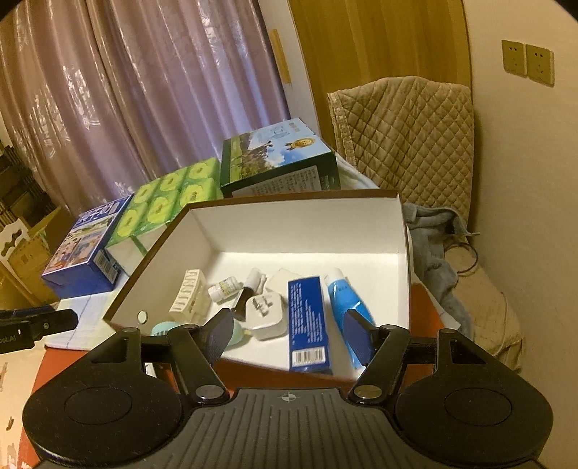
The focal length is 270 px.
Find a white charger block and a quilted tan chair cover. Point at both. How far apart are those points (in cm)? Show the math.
White charger block: at (266, 321), depth ~ 32.9 cm
Quilted tan chair cover: at (406, 131), depth ~ 58.3 cm
Gap across the image ~ 50.3 cm
Depth gap = 58.3 - 32.9 = 25.4 cm
Straight-line distance = sqrt(gap across the image**2 + depth gap**2) = sqrt(50.3**2 + 25.4**2) = 56.3 cm
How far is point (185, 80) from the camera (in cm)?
112.8
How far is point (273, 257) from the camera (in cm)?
45.7
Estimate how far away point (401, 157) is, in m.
0.62
